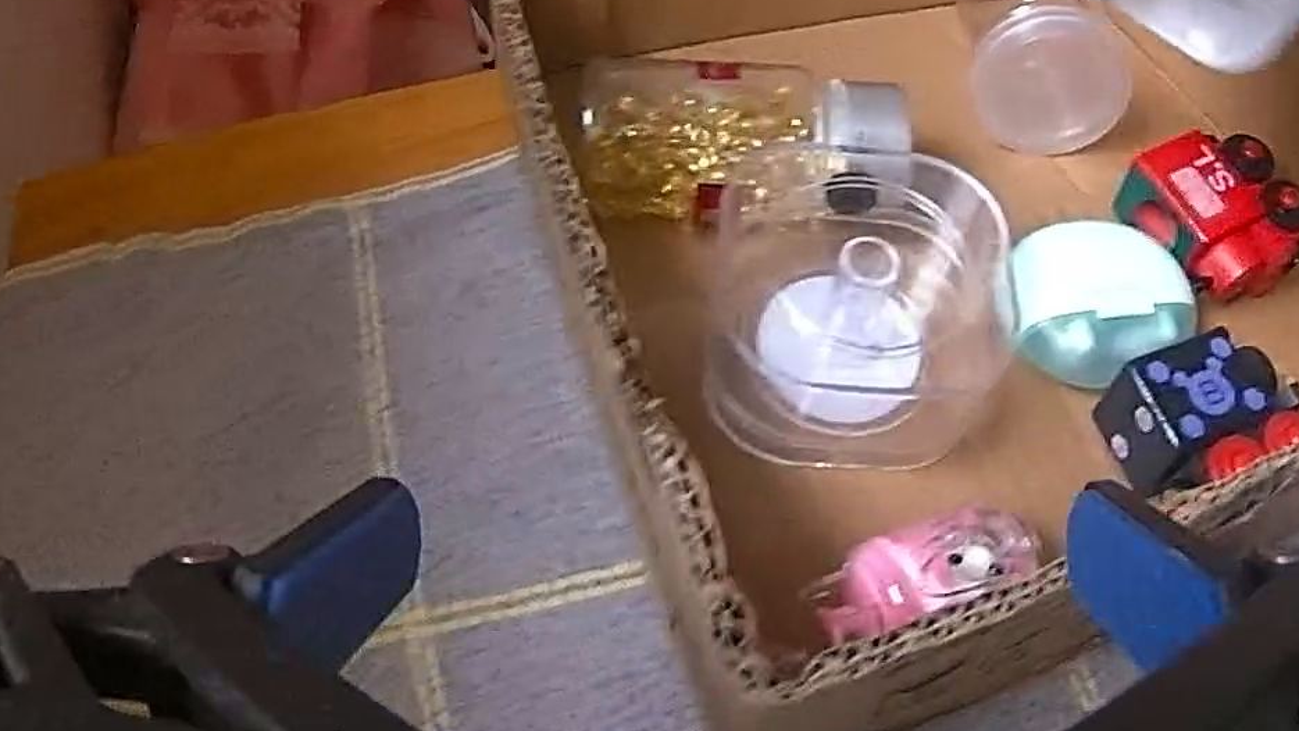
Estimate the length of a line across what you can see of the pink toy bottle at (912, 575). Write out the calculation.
Actual span ≈ 5.3 cm
Opposite edges: (816, 607), (1036, 534)
Apparent span = √((1036 - 816)² + (607 - 534)²) = 232 px
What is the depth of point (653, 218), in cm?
30.8
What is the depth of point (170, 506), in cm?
24.1
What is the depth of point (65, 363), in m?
0.265
